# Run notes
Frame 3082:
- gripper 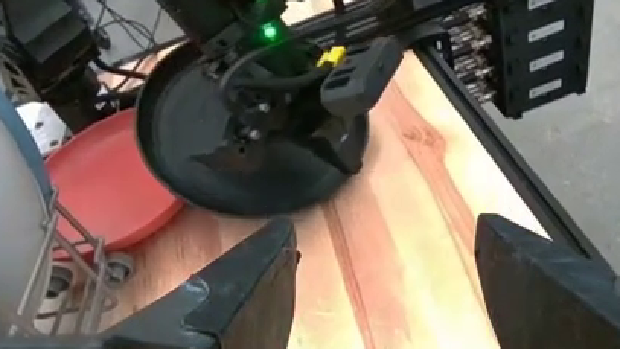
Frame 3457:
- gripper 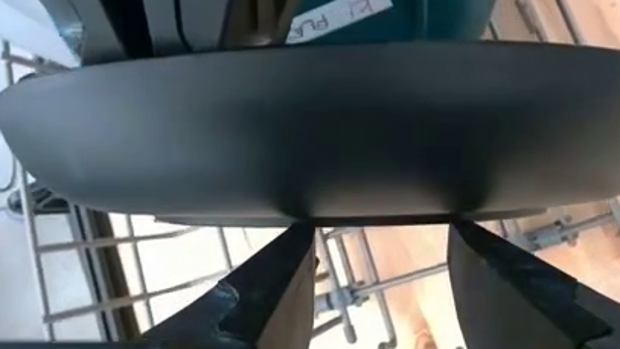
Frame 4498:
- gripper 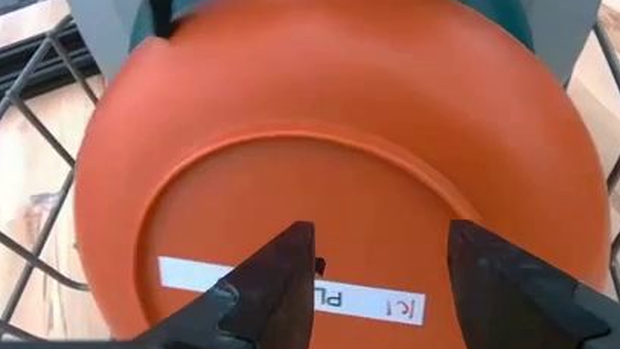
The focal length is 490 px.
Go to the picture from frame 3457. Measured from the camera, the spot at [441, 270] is 279 mm away.
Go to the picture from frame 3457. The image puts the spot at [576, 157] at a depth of 81 mm.
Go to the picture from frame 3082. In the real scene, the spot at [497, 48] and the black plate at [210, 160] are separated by 410 mm, point to point.
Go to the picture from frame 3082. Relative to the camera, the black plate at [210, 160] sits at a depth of 332 mm.
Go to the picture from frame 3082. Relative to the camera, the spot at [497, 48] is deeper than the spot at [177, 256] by 153 mm.
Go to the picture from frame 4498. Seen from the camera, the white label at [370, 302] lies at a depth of 156 mm.
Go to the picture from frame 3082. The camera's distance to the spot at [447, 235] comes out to 355 mm.
